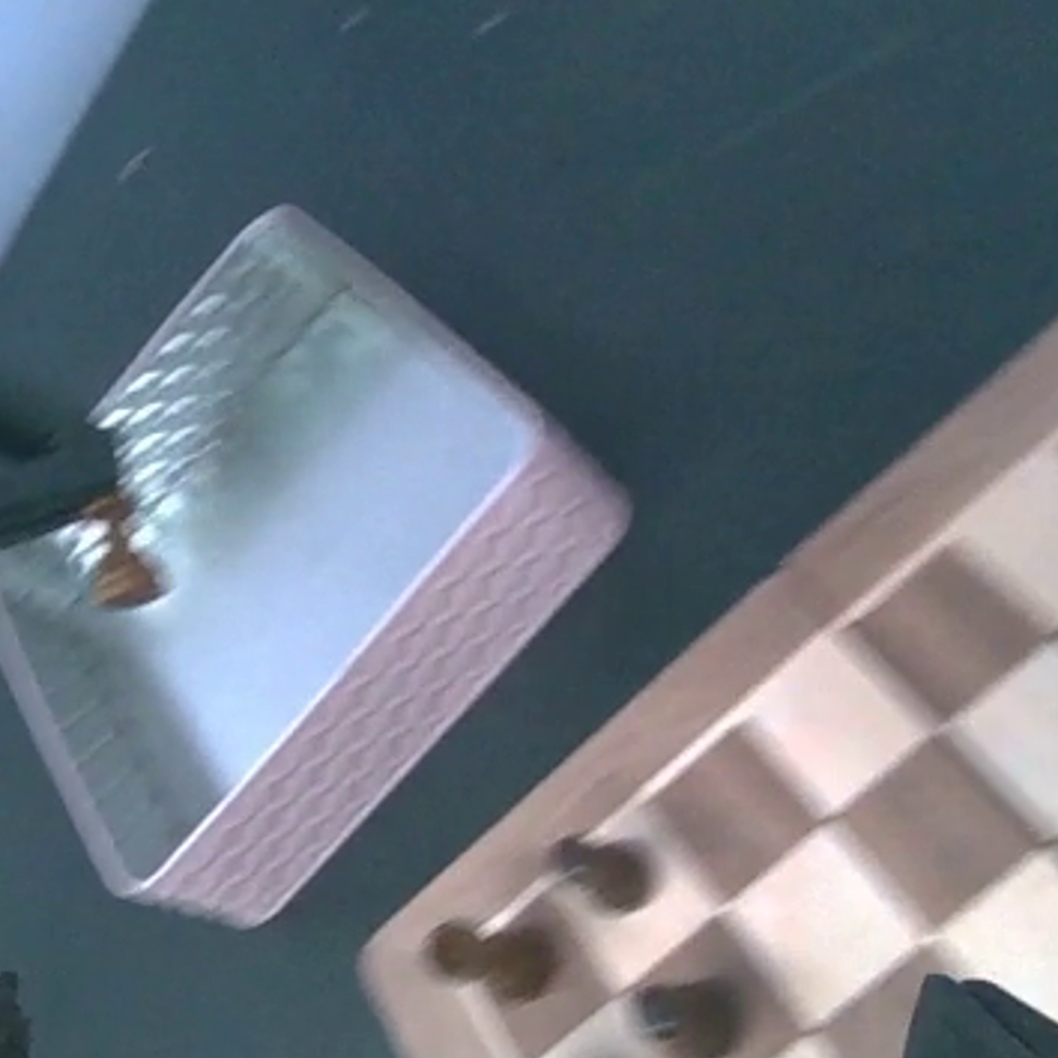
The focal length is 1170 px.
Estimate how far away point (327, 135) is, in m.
0.486
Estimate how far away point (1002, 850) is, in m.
0.222
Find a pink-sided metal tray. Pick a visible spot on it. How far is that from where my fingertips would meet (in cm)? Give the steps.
Where the fingertips would meet: at (470, 1047), depth ≈ 9.6 cm
Pink-sided metal tray: at (372, 515), depth ≈ 38.7 cm
Ahead = object depth - fingertip depth = 38.7 - 9.6 = 29.1 cm
Right of the fingertips ≈ -2.4 cm
Down from the fingertips ≈ -7.4 cm
Total distance = sqrt(ahead^2 + right^2 + down^2) = sqrt(29.1^2 + (-2.4)^2 + (-7.4)^2) = 30.1 cm
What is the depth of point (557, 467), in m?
0.297
